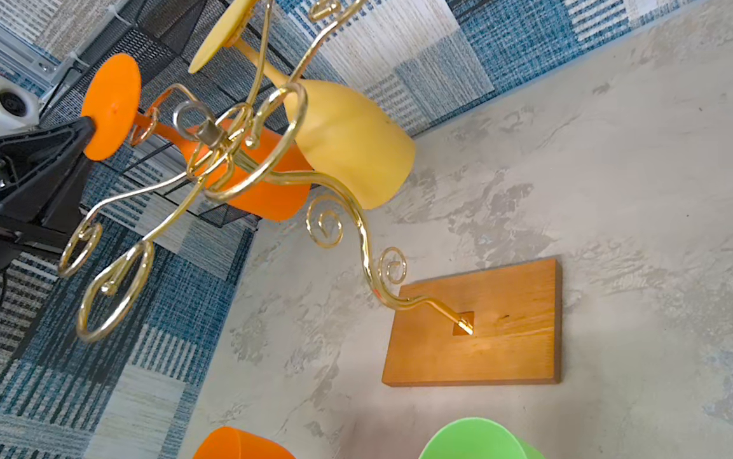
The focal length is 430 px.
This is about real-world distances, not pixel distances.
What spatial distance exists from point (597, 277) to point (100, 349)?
80.0 cm

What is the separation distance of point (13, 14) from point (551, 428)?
94.8 cm

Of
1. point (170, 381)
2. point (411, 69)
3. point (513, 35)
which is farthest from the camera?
point (170, 381)

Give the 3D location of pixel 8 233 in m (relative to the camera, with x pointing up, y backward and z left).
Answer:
(-0.005, -0.359, 0.247)

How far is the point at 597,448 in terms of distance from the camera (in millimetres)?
326

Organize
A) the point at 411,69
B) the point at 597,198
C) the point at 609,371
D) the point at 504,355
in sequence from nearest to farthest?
the point at 609,371
the point at 504,355
the point at 597,198
the point at 411,69

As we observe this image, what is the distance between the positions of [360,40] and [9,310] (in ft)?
2.127

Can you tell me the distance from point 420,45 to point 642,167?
380 mm

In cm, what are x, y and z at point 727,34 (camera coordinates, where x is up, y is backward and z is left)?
(20.9, -43.0, -40.9)

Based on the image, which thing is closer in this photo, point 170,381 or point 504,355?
point 504,355

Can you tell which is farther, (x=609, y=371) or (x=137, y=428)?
(x=137, y=428)

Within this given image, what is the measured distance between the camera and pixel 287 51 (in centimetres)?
73.9

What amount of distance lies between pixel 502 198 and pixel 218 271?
682mm

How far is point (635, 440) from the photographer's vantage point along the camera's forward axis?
1.013ft

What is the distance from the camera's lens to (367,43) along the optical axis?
2.269 feet

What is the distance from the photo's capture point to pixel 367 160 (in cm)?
37.9

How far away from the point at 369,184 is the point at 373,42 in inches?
14.72

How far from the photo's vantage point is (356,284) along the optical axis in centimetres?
66.5

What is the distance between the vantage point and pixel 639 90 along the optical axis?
47.7cm

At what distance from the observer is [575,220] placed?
452 millimetres

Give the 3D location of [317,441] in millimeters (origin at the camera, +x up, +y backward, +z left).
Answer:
(-255, -558, 58)

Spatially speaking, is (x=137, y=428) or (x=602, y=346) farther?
(x=137, y=428)

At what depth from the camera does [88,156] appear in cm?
36.4
